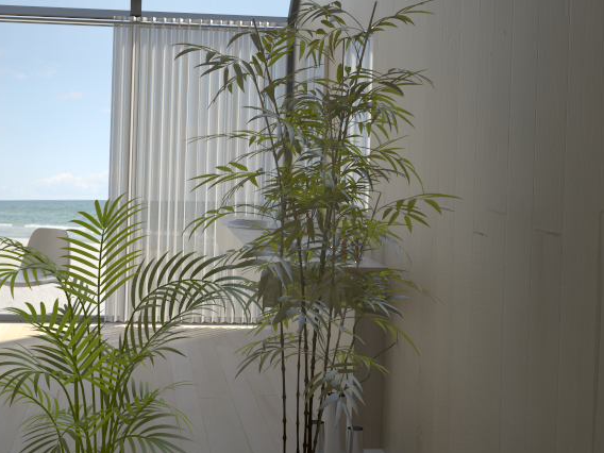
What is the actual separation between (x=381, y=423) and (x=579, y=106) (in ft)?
7.06

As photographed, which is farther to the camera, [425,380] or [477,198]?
[425,380]

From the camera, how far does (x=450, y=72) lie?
10.8 feet

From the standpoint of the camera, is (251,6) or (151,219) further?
(251,6)

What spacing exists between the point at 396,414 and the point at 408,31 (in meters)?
1.55

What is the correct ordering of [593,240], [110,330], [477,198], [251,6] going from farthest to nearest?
1. [251,6]
2. [110,330]
3. [477,198]
4. [593,240]

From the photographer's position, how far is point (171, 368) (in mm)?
5337

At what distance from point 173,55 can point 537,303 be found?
166 inches

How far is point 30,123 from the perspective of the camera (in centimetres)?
1609

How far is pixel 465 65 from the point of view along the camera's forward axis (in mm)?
3139

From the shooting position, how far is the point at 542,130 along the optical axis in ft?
8.38

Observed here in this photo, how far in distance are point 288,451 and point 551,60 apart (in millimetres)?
2199

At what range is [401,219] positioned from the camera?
388 cm

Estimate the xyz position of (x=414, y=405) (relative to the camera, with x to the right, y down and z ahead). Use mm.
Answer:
(420, 673, 3695)

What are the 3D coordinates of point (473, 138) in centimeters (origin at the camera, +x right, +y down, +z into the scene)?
(55, -28, 306)

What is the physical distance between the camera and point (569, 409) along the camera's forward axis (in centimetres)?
242

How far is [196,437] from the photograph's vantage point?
164 inches

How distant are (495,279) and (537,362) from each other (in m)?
0.36

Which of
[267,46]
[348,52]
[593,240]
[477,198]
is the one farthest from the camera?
[348,52]

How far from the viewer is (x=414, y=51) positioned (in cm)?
371

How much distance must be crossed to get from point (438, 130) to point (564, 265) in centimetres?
108

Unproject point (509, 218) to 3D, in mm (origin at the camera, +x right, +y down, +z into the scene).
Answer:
(596, -27, 2779)

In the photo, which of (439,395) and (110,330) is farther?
(110,330)
